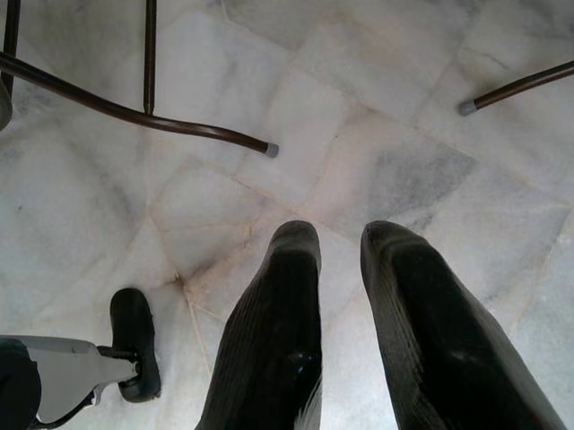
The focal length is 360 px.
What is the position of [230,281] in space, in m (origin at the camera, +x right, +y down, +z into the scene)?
(-0.106, 0.128, 0.664)

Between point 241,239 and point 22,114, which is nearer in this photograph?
point 241,239

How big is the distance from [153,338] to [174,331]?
38 mm

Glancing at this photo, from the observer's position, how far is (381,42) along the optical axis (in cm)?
75.0

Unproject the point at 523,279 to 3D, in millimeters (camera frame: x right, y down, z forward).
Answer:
(411, 120, 639)

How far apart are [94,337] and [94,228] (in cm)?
20.3

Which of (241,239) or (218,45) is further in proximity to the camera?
(218,45)

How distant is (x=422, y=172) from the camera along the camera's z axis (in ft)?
2.253

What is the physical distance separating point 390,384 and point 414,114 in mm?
710

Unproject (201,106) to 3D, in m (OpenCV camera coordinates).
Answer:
(-0.181, -0.217, 0.747)

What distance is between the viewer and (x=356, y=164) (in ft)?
2.289

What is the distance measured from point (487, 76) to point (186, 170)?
623 millimetres

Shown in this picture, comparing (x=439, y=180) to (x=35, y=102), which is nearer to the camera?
(x=439, y=180)

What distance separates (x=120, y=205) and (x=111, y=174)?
7.0cm

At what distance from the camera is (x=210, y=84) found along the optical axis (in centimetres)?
75.5

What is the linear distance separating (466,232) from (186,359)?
21.78 inches

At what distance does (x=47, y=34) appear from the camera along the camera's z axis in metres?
0.842

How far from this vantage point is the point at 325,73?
0.742 meters

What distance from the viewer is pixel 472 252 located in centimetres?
65.3

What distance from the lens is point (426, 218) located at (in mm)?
669

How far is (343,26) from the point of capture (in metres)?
0.762
